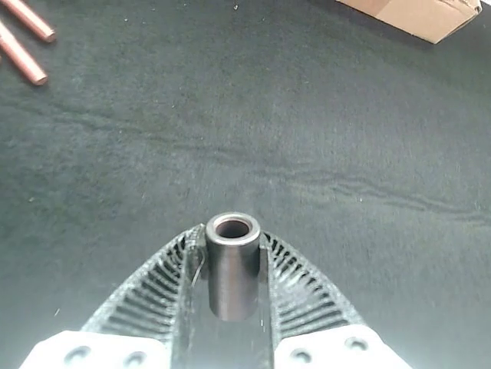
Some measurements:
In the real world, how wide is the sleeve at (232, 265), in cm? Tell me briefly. For the sleeve at (232, 265), the width is 1.9 cm.
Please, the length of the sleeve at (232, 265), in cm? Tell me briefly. At full length, the sleeve at (232, 265) measures close to 4.2 cm.
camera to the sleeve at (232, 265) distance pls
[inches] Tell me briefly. Relative to the camera, the sleeve at (232, 265) sits at a depth of 4.7 in.
